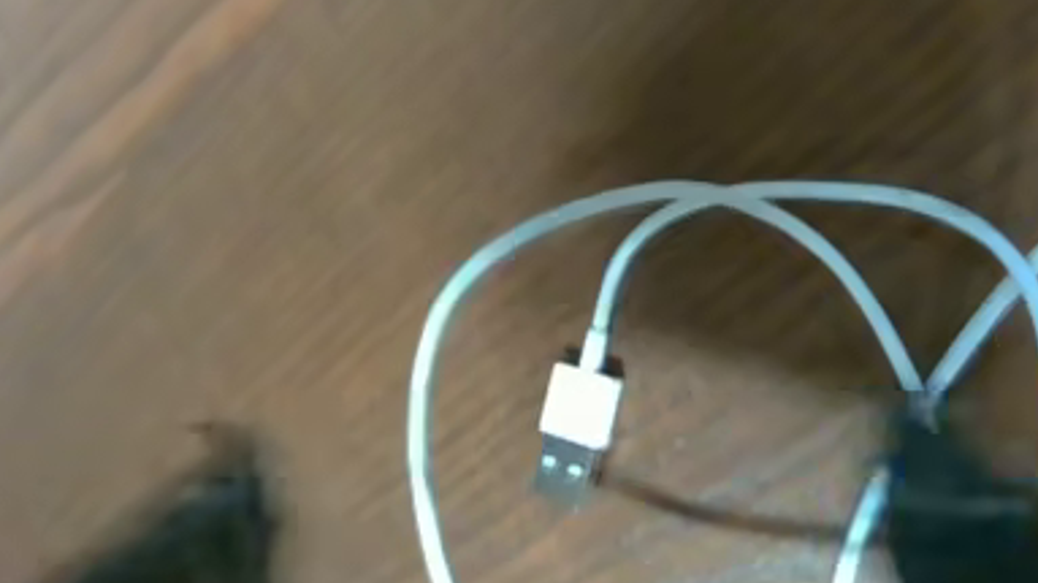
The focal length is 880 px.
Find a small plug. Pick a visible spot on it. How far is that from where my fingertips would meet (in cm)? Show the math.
Where the fingertips would meet: at (548, 503), depth ≈ 9.5 cm
Small plug: at (578, 413), depth ≈ 17.6 cm
Ahead = object depth - fingertip depth = 17.6 - 9.5 = 8.1 cm
Right of the fingertips ≈ 0.6 cm
Down from the fingertips ≈ 1.2 cm
Distance = √(ahead² + right² + down²) = √(8.1² + 0.6² + 1.2²) = 8.2 cm
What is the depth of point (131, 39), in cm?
26.0
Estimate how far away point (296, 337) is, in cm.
21.5
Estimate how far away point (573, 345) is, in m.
0.18
